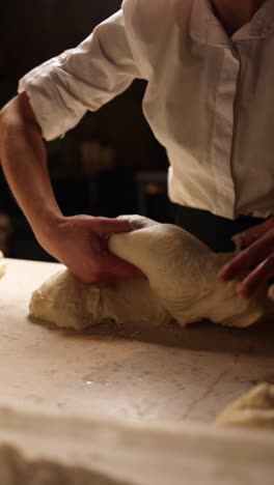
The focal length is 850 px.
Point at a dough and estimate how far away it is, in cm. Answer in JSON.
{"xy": [155, 294], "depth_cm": 140.8}
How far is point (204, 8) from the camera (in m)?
1.448
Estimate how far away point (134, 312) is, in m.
1.423
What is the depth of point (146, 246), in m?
1.364
